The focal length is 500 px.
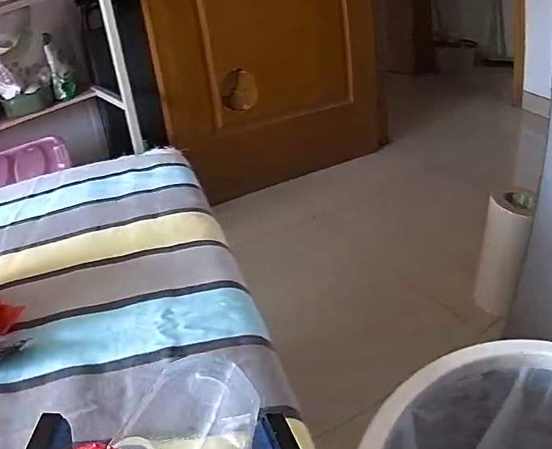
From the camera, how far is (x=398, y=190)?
1.541 m

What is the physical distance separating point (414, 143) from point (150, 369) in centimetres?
180.5

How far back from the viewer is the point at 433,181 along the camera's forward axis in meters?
1.597

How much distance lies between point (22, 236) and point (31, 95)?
1013mm

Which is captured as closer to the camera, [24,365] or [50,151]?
[24,365]

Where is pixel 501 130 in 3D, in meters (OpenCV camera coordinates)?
(1.021, -0.443, 2.049)

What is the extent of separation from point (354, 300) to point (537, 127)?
1.633 m

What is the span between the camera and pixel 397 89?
254.5 cm

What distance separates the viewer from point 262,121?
1475mm

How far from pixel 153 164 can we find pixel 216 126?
3.105 feet

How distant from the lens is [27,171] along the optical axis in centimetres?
101.7

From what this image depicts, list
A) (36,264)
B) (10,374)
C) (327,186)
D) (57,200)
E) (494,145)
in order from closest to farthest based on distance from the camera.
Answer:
(10,374)
(36,264)
(57,200)
(327,186)
(494,145)

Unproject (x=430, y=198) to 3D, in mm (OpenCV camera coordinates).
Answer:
(479, -89, 1494)

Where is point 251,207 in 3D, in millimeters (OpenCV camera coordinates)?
(-72, -49, 1473)

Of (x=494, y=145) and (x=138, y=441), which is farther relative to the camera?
(x=494, y=145)

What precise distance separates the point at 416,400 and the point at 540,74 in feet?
8.215

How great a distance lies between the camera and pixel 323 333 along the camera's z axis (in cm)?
100.4

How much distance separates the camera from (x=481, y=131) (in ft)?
6.659

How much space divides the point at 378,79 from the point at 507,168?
56.9cm

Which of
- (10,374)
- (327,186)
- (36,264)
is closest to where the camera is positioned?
(10,374)

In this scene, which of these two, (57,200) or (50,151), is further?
(50,151)

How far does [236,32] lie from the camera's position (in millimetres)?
1325

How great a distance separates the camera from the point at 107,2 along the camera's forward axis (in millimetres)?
998
